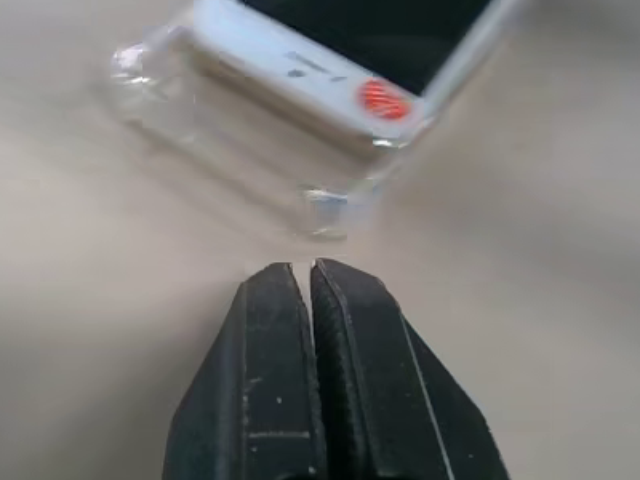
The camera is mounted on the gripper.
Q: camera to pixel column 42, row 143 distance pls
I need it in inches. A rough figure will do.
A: 5 in
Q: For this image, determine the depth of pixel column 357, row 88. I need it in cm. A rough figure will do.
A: 13 cm
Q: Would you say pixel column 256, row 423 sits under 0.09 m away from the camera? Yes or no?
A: Yes
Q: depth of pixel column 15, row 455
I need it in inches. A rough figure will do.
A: 3 in
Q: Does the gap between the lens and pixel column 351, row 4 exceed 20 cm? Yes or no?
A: No
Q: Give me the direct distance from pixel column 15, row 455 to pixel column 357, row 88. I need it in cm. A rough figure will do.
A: 9 cm
